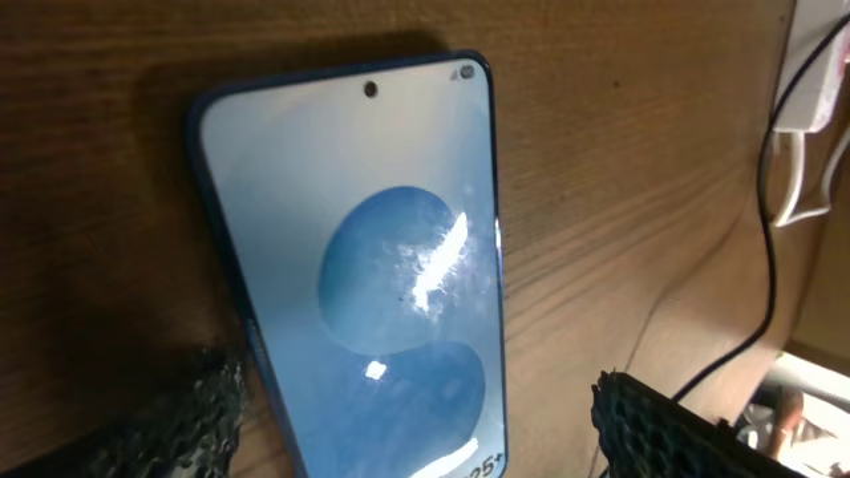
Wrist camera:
> Where is the phone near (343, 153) relative to my fingertips, in my own frame? Answer in centimetres. Tell me briefly.
1.6 cm to the left, 4.9 cm up and 1.8 cm forward.
